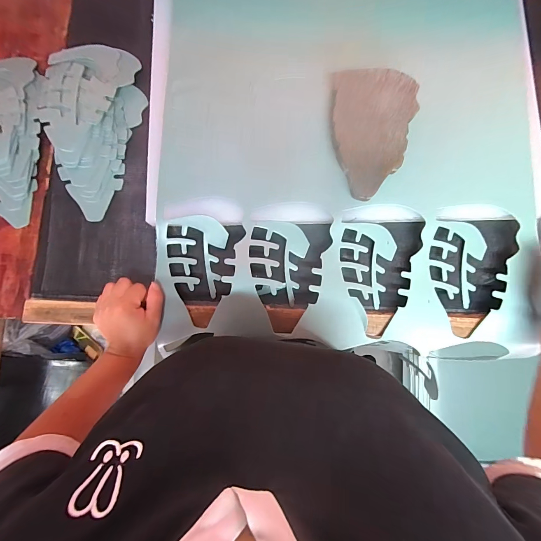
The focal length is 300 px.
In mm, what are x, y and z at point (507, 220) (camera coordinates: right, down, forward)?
(347, -74, 437)

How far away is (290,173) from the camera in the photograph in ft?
1.481

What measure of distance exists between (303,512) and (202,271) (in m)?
0.340

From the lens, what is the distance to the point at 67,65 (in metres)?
0.479

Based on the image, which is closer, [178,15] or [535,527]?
[535,527]

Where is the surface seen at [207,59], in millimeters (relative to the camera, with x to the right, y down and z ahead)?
(-97, -324, 460)

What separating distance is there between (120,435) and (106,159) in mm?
425

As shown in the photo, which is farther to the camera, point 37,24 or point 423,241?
point 37,24

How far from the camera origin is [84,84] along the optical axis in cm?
46.9

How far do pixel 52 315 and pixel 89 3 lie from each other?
525 millimetres

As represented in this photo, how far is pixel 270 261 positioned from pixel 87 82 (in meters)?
0.405

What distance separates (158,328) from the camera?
421 millimetres

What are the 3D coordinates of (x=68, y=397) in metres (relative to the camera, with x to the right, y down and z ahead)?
(-0.243, 0.153, 0.360)

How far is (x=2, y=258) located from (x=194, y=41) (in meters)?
0.455

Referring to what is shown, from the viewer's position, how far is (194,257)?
45.2 centimetres

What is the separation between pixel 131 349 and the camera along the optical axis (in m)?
0.400

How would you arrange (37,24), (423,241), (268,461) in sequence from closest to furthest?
(268,461), (423,241), (37,24)

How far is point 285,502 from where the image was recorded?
16.3 cm

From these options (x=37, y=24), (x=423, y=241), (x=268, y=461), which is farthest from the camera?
(x=37, y=24)

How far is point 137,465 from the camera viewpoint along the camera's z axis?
174 millimetres

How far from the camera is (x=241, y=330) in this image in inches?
15.42

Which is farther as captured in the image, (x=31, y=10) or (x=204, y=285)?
(x=31, y=10)

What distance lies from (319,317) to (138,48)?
52.4 cm
